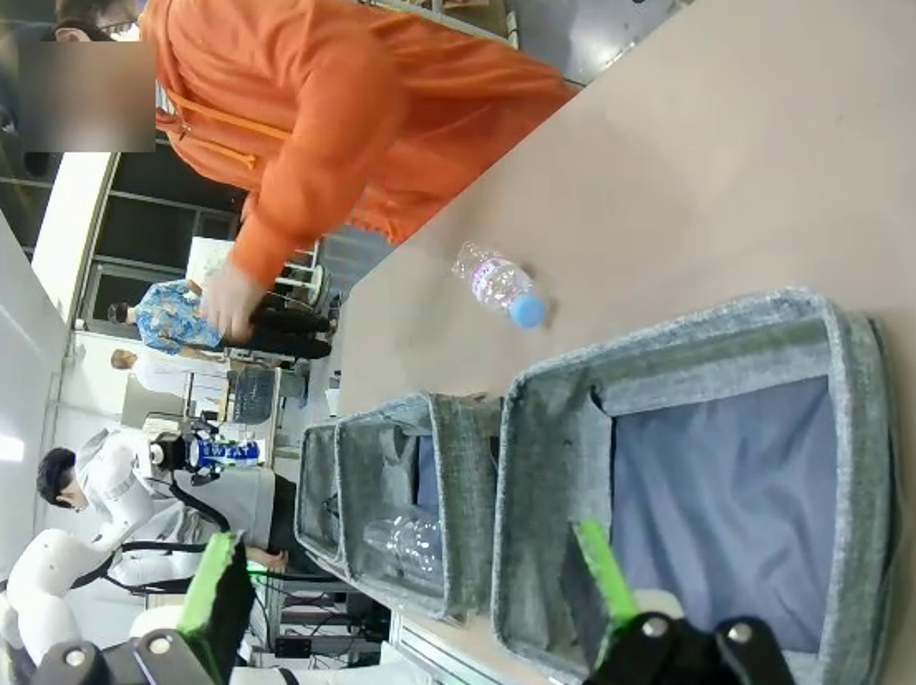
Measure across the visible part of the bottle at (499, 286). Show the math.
Physical size ≈ 5.3 cm
Edges: (486, 307), (515, 265)
Size in the image = √((515 − 486)² + (307 − 265)²) = 51 px
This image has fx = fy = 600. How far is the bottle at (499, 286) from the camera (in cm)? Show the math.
Depth = focal length × physical size / size in the image = 600 × 5.3 / 51 = 62.4 cm
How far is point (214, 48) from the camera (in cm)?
70.2
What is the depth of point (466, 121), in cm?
82.1
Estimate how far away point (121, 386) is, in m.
5.36
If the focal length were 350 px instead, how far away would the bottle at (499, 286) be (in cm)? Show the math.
Depth = focal length × physical size / size in the image = 350 × 5.3 / 51 = 36.4 cm
